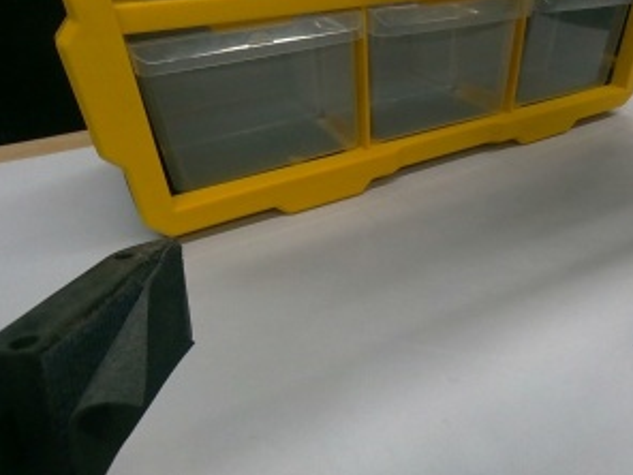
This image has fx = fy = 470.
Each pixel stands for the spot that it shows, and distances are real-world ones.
**need distance the point at x=475, y=3 to the point at x=58, y=279**
about 277 millimeters

**is the point at x=43, y=90 behind the point at x=565, y=129 depth-wise
Return a boolean.**
true

**Who's closer to the camera, the point at x=110, y=20 or the point at x=475, y=3?**
the point at x=110, y=20

**Give me the depth of the point at x=358, y=255.**
about 246 millimeters

